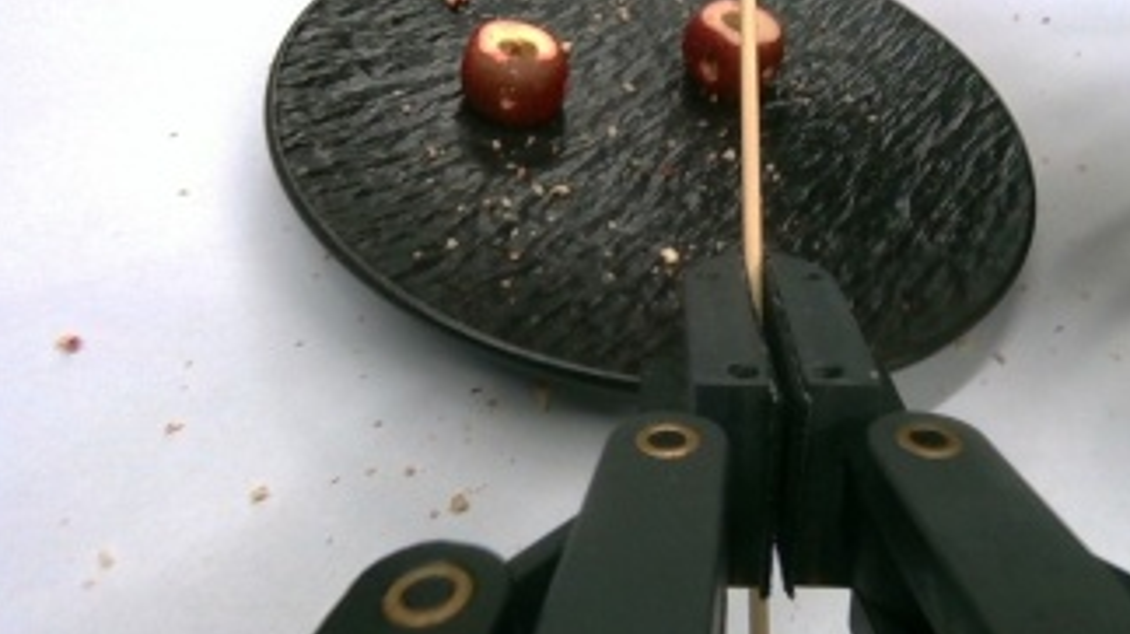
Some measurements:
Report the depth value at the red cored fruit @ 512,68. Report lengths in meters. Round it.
Roughly 0.20 m from the viewpoint.
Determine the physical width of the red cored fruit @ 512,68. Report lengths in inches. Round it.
The red cored fruit @ 512,68: about 1 in.
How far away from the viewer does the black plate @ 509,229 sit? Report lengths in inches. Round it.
Close to 7 in.
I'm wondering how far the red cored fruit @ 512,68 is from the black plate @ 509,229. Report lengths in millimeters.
Around 49 mm, point to point.
